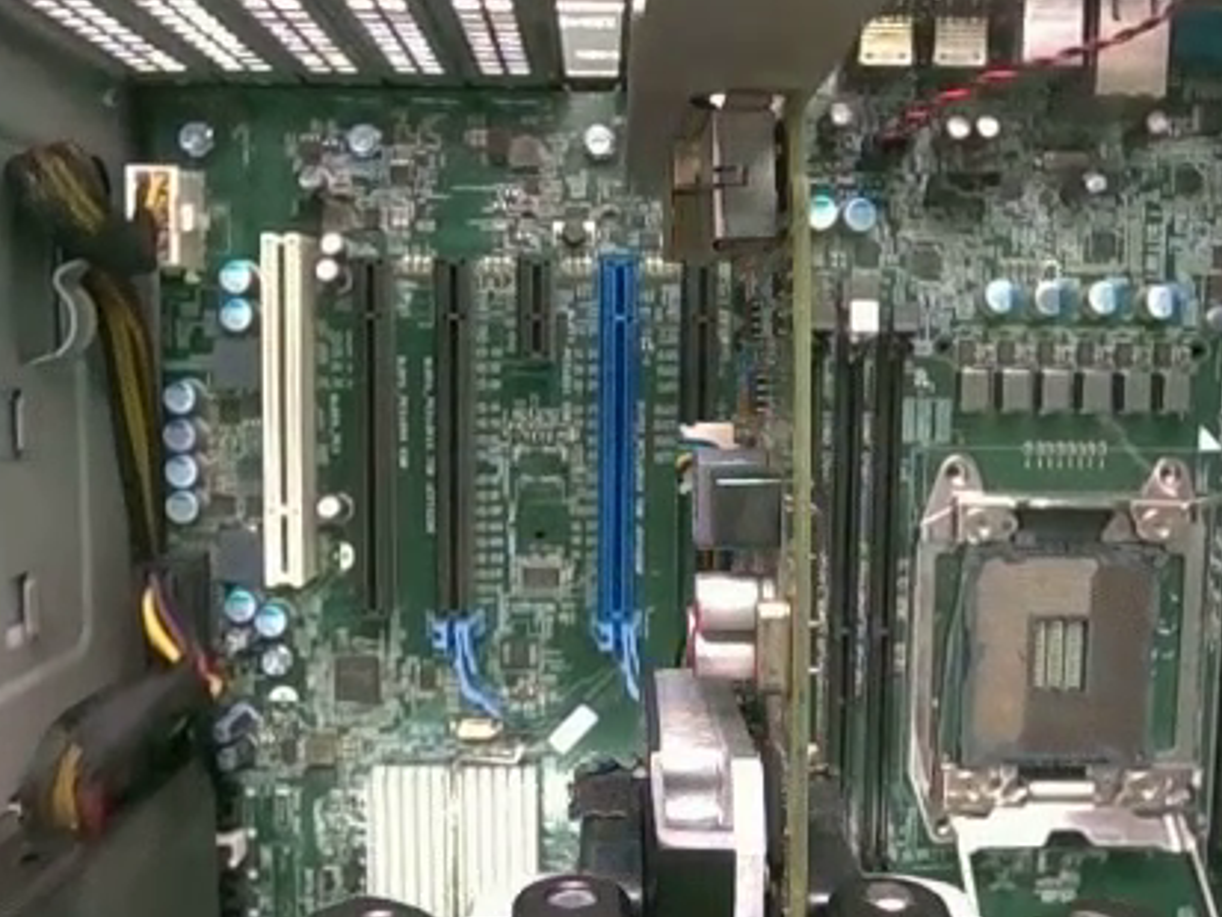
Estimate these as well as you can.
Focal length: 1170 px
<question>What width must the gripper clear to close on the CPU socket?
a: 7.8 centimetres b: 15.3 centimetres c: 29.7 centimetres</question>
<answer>a</answer>
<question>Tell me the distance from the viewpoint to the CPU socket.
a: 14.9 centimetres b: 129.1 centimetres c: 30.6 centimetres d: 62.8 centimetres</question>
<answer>c</answer>
